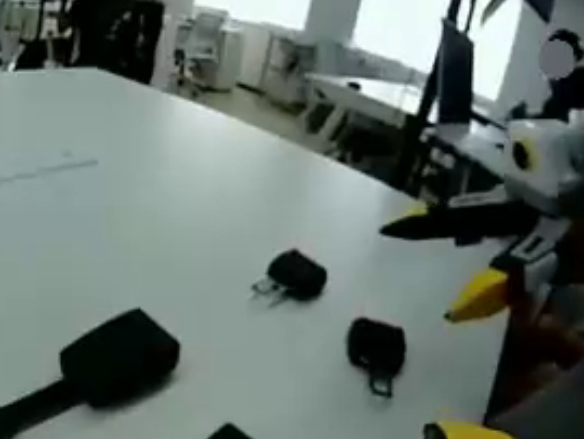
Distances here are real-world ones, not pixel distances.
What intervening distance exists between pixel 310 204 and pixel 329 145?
70.62 inches

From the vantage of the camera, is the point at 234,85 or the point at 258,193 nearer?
the point at 258,193

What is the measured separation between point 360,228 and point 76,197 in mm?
382

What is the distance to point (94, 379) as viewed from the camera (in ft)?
0.829

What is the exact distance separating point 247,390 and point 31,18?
413.6cm

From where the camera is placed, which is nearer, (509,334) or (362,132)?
(509,334)

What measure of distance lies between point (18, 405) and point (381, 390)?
10.84 inches

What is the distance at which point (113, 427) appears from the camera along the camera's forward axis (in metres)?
0.247

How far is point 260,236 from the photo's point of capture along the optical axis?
0.532m

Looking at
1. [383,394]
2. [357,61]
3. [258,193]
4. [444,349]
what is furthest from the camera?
[357,61]

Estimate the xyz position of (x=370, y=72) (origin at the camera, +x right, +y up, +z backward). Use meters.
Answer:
(0.820, 1.392, -4.266)

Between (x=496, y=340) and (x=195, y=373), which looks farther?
(x=496, y=340)

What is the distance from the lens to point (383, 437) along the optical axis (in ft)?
1.027

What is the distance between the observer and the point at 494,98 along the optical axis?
408.8 cm

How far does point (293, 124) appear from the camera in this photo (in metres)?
4.203

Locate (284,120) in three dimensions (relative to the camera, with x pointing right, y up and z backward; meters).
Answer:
(-0.052, 0.927, -4.251)

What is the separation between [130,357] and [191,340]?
2.99 inches

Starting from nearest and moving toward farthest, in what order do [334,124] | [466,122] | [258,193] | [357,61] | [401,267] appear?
[401,267] → [258,193] → [466,122] → [334,124] → [357,61]

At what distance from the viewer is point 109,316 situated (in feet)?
1.091

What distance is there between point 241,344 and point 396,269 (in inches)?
10.77

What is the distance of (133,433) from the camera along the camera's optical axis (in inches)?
9.79

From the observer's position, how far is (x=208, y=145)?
76.7 cm

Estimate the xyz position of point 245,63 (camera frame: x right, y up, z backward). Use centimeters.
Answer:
(-46.8, 174.4, -493.1)
